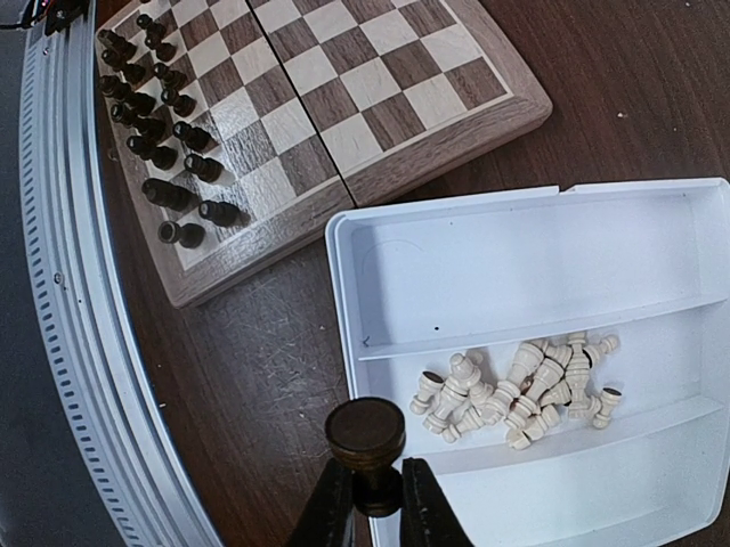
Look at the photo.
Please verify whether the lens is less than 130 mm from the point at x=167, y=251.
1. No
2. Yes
1
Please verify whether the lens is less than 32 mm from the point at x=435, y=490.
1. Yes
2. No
2
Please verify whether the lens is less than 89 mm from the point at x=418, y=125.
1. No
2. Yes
1
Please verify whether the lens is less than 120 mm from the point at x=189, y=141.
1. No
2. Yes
1
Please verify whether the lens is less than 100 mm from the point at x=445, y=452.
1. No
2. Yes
1
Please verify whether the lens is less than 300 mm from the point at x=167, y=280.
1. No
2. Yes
2
